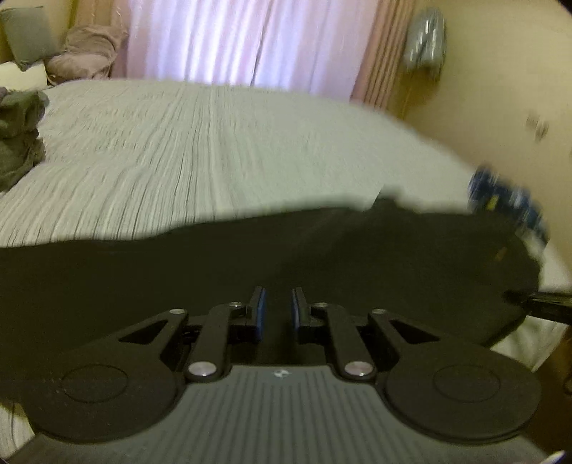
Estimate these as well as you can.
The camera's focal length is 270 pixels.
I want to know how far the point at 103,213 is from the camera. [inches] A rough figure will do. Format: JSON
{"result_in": 8}
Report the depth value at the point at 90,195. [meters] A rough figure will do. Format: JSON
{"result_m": 0.21}
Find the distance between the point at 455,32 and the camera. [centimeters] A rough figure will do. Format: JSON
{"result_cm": 147}
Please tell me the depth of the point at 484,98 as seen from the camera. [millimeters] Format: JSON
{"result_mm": 1445}
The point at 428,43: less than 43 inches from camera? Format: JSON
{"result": false}
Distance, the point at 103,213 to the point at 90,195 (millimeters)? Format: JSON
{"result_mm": 38}
